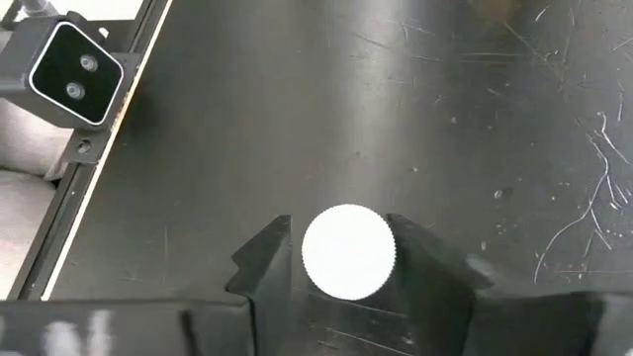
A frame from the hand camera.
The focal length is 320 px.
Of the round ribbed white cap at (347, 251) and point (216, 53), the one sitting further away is point (216, 53).
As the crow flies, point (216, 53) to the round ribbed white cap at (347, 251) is 0.167 metres.
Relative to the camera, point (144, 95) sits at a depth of 0.200 metres.
